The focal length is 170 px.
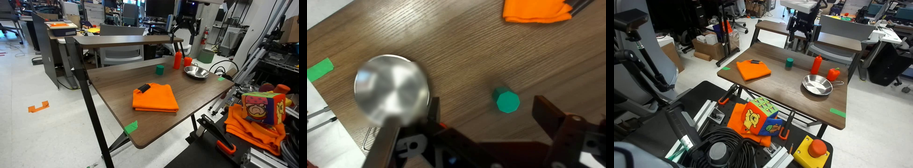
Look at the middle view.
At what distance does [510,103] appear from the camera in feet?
0.975

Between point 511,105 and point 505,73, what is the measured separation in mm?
63

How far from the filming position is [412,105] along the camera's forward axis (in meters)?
0.339

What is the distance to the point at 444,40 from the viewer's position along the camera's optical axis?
0.311 metres

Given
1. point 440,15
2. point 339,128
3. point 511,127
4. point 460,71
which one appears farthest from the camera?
point 339,128

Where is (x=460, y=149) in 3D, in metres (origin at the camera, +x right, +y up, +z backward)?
(0.001, -0.031, -0.082)

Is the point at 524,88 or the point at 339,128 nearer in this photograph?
the point at 524,88

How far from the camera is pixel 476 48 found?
1.030 feet

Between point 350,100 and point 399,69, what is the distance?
124 millimetres

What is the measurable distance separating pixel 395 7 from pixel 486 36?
0.550 ft

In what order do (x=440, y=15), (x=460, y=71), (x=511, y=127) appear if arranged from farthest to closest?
(x=511, y=127) > (x=460, y=71) > (x=440, y=15)

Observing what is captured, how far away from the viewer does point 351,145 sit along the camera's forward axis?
1175 mm

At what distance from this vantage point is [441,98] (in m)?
0.339

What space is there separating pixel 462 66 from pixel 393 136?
238 millimetres

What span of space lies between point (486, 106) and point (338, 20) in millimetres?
314

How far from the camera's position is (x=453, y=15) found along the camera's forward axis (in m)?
0.299

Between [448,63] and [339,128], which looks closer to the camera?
[448,63]

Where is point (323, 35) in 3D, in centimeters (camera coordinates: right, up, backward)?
(-24.3, 8.9, -31.1)

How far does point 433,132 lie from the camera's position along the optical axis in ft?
0.333

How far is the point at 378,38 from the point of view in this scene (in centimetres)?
31.1

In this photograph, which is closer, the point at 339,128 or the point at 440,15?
the point at 440,15

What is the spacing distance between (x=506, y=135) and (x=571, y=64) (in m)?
0.184

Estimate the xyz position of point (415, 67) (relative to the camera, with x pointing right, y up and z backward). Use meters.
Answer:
(-0.072, 0.031, -0.297)
